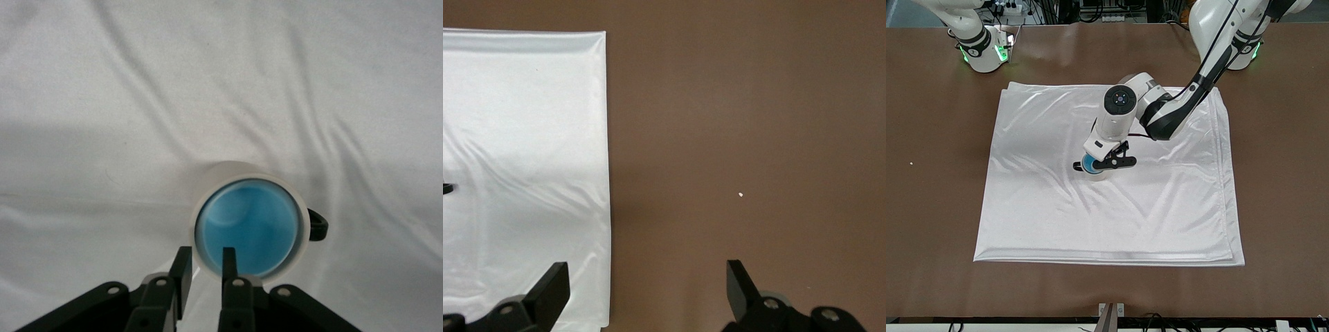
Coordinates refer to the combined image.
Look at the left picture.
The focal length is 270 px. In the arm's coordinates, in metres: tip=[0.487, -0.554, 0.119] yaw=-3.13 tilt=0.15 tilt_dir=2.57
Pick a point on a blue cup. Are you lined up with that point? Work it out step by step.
Blue cup: pixel (249, 224)
Spot straight below the gripper: (203, 241)
Gap right in the picture ≈ 0.046 m
Gap up in the picture ≈ -0.007 m (measured in the arm's xy plane; from this camera angle, the point appears above the landing spot)
Picture right, in the arm's axes = (cos(yaw), sin(yaw)) = (cos(-3.13), sin(-3.13)) = (-1.000, -0.012)
Picture up, in the arm's axes = (-sin(yaw), cos(yaw)) = (0.012, -1.000)
Move = gap right * picture right + gap up * picture up = 0.046 * (-1.000, -0.012) + (-0.007) * (0.012, -1.000) = (-0.046, 0.006) m
New position = tip + move = (0.487, -0.554) + (-0.046, 0.006) = (0.441, -0.548) m
Distance to move = sqrt((-0.046)^2 + 0.006^2) = 0.046 m
Lined up (within 0.02 m)? 0.046 >= 0.02, so no
